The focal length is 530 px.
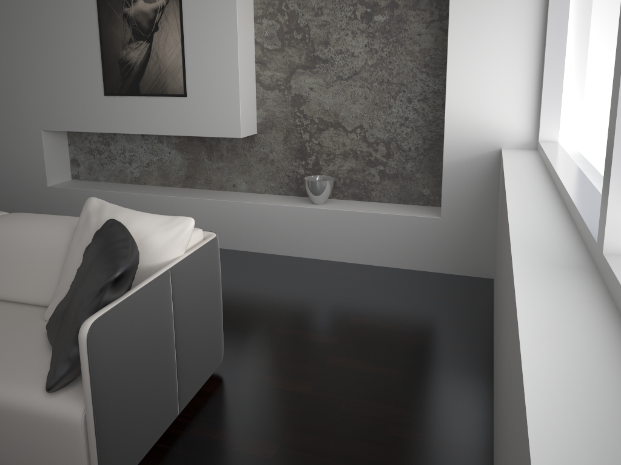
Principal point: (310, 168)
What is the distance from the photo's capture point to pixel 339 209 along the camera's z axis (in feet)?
12.4

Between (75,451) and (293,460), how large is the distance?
0.74m

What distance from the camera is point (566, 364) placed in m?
0.94

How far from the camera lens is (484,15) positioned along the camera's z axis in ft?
10.6

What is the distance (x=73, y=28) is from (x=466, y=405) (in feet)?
12.6

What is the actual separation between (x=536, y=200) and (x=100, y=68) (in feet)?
11.2

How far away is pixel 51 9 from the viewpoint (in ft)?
13.9

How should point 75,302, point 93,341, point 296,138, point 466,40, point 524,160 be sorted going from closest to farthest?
point 93,341 → point 75,302 → point 524,160 → point 466,40 → point 296,138

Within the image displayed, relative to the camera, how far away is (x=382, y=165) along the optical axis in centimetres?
390

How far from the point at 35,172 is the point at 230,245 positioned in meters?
1.91

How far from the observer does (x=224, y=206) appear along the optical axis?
407cm

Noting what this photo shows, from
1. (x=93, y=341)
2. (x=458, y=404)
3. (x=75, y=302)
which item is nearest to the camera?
(x=93, y=341)

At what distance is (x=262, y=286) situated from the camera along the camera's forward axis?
11.3ft

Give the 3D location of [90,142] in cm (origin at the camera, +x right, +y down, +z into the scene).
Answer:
(-194, -23, 471)

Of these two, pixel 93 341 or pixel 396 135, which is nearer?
pixel 93 341

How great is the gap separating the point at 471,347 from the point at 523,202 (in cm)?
99

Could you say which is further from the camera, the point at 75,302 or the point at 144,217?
the point at 144,217

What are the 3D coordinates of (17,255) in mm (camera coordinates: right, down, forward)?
(-1295, 387, 2364)

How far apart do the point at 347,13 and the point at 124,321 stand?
9.01ft

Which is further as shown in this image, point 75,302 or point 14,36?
point 14,36

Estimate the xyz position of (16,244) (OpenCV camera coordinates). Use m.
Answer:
(-1.31, 0.34, 2.38)

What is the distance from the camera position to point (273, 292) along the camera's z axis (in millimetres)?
3331

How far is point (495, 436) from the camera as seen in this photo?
1.85 meters
